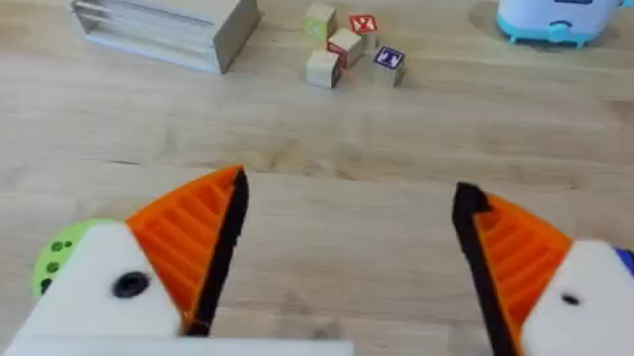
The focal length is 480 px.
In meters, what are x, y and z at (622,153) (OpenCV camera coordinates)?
(0.330, -0.026, 0.497)

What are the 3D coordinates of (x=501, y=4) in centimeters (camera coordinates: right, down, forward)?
(22.8, -21.6, 57.4)

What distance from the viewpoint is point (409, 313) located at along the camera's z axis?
0.412m

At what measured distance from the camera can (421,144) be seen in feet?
1.658

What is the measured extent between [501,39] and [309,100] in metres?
0.263

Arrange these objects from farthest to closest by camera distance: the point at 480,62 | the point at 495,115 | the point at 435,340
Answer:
the point at 480,62
the point at 495,115
the point at 435,340

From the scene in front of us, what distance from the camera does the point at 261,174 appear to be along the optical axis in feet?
1.603

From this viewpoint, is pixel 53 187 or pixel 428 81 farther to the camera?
pixel 428 81

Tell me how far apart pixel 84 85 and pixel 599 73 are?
23.85 inches

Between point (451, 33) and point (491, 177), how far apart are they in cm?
21.8

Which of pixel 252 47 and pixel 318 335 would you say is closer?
pixel 318 335

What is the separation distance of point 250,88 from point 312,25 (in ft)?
0.372

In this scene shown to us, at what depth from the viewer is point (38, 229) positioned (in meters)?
0.459

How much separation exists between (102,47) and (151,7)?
8.3cm

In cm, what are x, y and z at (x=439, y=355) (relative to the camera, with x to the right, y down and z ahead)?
(10.1, 14.5, 39.3)

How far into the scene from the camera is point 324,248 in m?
0.445

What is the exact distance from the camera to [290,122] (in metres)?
0.523

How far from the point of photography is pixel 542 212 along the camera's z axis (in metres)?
0.461

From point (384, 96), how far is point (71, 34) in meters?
0.390

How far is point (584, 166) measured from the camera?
48.9 centimetres

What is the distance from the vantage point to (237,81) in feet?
1.823

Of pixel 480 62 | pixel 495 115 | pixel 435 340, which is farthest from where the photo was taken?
pixel 480 62

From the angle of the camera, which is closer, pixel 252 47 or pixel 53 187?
pixel 53 187
